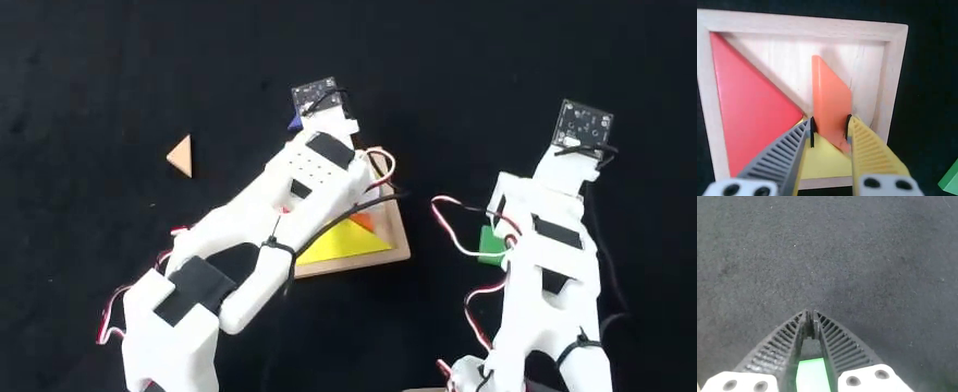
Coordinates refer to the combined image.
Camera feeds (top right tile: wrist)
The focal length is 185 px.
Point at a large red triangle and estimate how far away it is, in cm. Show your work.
Pixel: (746, 110)
Endpoints: (720, 105), (784, 95)
Apparent span = √((784 - 720)² + (105 - 95)²) = 65 px
Actual span ≈ 4.0 cm
Depth = focal length × actual span / apparent span = 185 × 4.0 / 65 = 11.4 cm
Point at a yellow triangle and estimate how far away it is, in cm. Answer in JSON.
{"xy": [823, 159], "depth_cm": 13.9}
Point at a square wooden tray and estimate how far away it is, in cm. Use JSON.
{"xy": [799, 24], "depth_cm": 11.0}
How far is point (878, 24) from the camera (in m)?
0.11
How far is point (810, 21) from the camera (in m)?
0.11
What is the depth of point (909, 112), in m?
0.14
